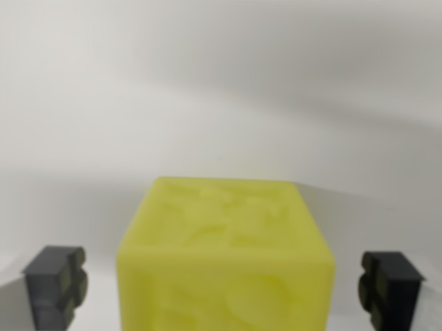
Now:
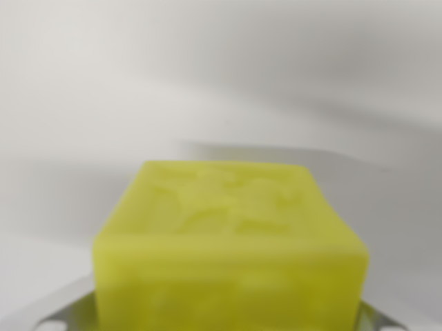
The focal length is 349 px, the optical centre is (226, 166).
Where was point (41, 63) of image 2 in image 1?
[17, 99]
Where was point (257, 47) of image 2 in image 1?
[251, 82]
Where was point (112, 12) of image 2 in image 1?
[93, 45]
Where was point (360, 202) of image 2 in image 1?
[364, 244]
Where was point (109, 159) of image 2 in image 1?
[92, 199]
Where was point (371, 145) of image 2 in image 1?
[375, 185]
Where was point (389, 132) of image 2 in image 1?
[394, 171]
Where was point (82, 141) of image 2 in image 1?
[63, 180]
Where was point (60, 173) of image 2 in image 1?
[40, 214]
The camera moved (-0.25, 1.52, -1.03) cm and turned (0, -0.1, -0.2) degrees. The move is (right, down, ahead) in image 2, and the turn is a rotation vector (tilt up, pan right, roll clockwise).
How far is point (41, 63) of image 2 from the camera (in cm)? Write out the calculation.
Same point in image 1: (17, 99)
Lens distortion: small
Corrected for the turn = (17, 99) rotated by (0, 0.1, 0.2) degrees = (18, 98)
Disparity in y = 98 - 63 = 35 px
Pixels from centre = 98 - 166 = -68 px
Depth = (focal length * move down - pixels from centre * move ahead) / disparity = (349 * 1.52 - (-68) * (-1.03)) / 35 = (530.48 - 70.04) / 35 = 460.44 / 35 = 13.2 cm
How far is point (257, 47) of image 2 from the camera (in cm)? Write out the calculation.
Same point in image 1: (251, 82)
Lens distortion: small
Corrected for the turn = (251, 82) rotated by (0, 0.1, 0.2) degrees = (252, 82)
Disparity in y = 82 - 47 = 35 px
Pixels from centre = 82 - 166 = -84 px
Depth = (focal length * move down - pixels from centre * move ahead) / disparity = (349 * 1.52 - (-84) * (-1.03)) / 35 = (530.48 - 86.52) / 35 = 443.96 / 35 = 12.7 cm
